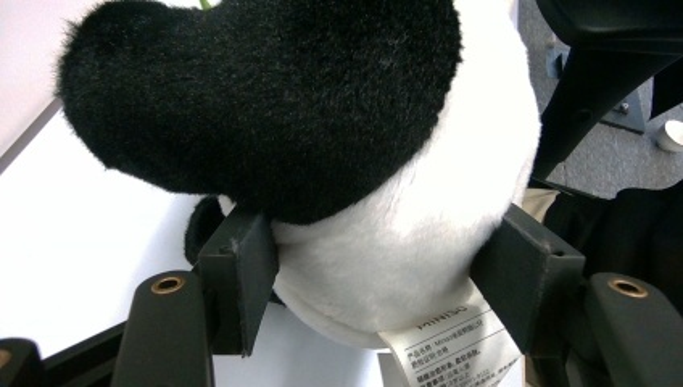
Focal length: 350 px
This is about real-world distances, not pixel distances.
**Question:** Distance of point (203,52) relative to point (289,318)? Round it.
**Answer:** Roughly 16 centimeters.

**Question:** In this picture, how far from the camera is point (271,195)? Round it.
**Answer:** I'd estimate 7 centimeters.

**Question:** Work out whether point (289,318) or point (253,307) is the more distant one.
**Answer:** My answer is point (289,318).

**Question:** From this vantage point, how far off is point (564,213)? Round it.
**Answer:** Roughly 37 centimeters from the viewpoint.

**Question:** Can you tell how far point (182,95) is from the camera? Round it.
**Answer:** Close to 7 centimeters.

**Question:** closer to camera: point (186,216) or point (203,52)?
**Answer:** Point (203,52), I think.

